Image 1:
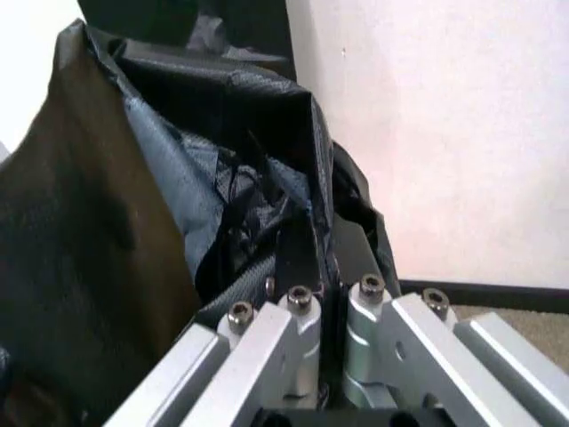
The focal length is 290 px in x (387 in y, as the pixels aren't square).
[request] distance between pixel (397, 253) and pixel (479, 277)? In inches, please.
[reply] roughly 6.7 inches
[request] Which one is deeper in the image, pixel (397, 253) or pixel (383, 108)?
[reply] pixel (397, 253)
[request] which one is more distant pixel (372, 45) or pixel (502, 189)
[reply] pixel (502, 189)
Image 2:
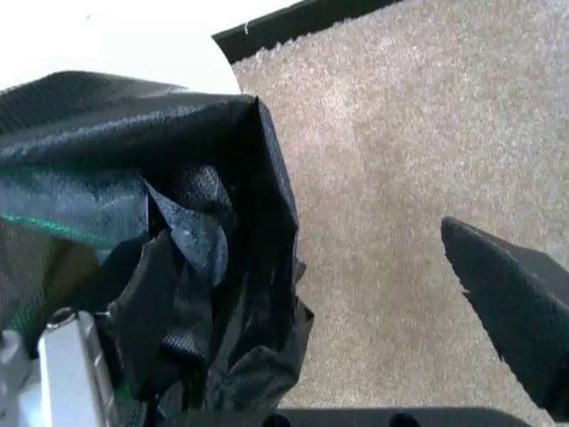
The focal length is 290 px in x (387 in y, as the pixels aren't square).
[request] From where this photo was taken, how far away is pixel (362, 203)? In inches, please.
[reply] roughly 16.6 inches
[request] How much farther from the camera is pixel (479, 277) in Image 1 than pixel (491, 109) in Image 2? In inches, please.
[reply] 6.2 inches
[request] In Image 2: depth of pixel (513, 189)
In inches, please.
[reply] roughly 15.0 inches
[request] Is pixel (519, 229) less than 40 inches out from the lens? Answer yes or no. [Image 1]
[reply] yes
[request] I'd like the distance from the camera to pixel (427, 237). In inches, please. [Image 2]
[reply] roughly 15.3 inches
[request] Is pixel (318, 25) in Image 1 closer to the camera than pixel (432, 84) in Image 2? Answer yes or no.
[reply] yes
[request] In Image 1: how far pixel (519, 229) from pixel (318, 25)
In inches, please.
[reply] roughly 17.2 inches
